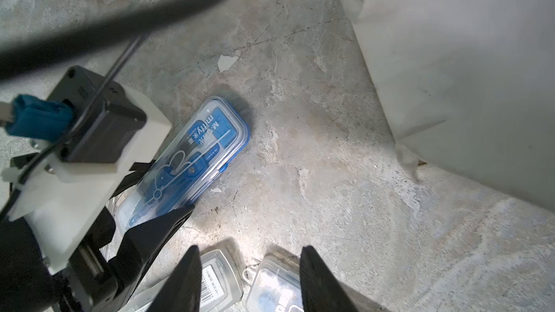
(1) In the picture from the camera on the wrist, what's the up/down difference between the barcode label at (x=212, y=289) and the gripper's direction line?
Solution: 126 millimetres down.
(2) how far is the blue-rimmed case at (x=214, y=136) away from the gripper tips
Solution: ~118 millimetres.
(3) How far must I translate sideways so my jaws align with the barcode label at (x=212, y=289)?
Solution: 31 millimetres left.
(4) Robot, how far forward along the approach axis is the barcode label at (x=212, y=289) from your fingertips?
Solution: ~62 millimetres.
